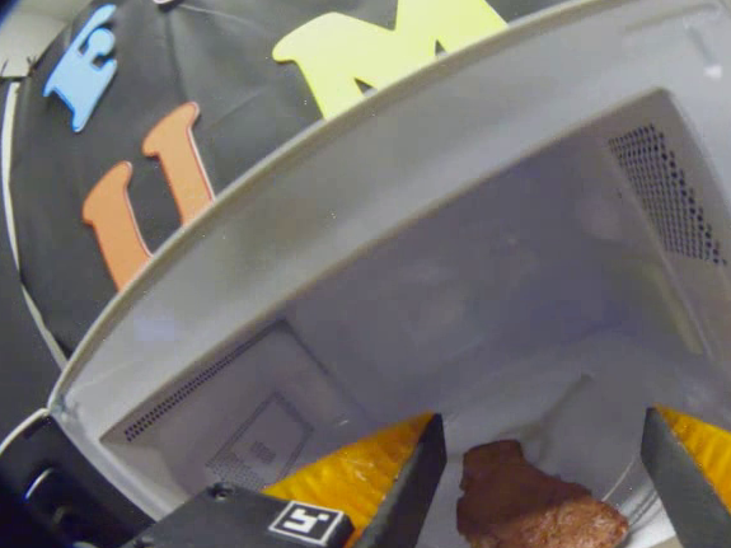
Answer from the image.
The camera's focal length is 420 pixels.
Q: Give the depth of the point at (201, 174) relative to the camera. Answer in a sentence.
A: The distance from the camera to the point at (201, 174) is 24.1in.
Q: Please identify which of the point at (355, 452) and the point at (224, 103) is nearest the camera. Answer in a sentence.
A: Looking at the point at (355, 452) and the point at (224, 103), the camera sits closer to the point at (355, 452).
Q: Estimate how far the point at (516, 5) lies from the point at (308, 524) in the physical scene. Answer in a sentence.
A: As the crow flies, the point at (308, 524) to the point at (516, 5) is 27.7in.
Q: Find the distance between the point at (516, 5) and the camera. Tell me briefly.
A: The point at (516, 5) sits 18.8in from the camera.
Q: How far from the camera would you say the point at (443, 12) is? Answer in a sentence.
A: Looking through the camera, the point at (443, 12) is about 20.3in away.
Q: What is the distance between the camera and the point at (308, 524)? Tell me briefly.
A: The depth at the point at (308, 524) is 3.0in.
Q: what is distance of the point at (249, 303) to the camera
Use a full sentence.
A: The distance from the camera to the point at (249, 303) comes out to 3.7in.
Q: How far is the point at (201, 174) to the point at (355, 452)? Answer in a sentence.
A: From the point at (201, 174) to the point at (355, 452) it is 23.8in.
